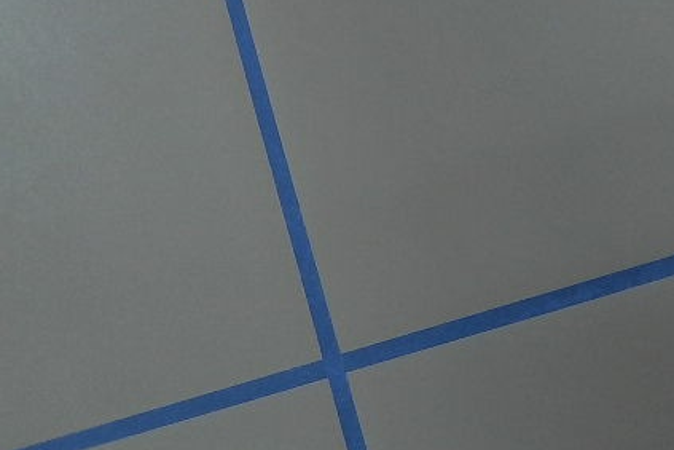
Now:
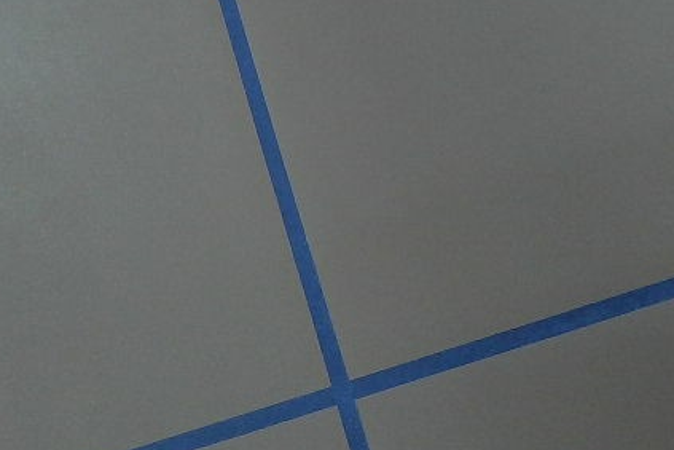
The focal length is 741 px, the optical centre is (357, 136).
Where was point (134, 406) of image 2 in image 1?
[125, 375]
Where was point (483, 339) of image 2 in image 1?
[475, 315]
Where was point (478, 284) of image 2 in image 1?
[472, 261]
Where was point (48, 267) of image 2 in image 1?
[41, 235]
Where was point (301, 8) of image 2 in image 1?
out of view
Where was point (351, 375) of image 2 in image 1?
[342, 349]
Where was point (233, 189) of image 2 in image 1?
[228, 161]
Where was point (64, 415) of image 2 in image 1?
[55, 383]
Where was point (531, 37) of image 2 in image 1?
[531, 14]
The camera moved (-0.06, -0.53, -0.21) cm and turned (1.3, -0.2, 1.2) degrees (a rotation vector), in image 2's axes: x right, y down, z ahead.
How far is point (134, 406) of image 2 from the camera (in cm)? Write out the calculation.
Same point in image 1: (125, 375)
Lens distortion: small
Corrected for the turn = (125, 375) rotated by (-1.3, 0.2, -1.2) degrees = (131, 398)
Disparity in y = 398 - 406 = -8 px, too small to triangulate
Estimated depth ≈ 40.9 cm
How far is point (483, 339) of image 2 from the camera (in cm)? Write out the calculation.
Same point in image 1: (475, 315)
Lens distortion: small
Corrected for the turn = (475, 315) rotated by (-1.3, 0.2, -1.2) degrees = (482, 330)
Disparity in y = 330 - 339 = -9 px, too small to triangulate
Estimated depth ≈ 39.0 cm
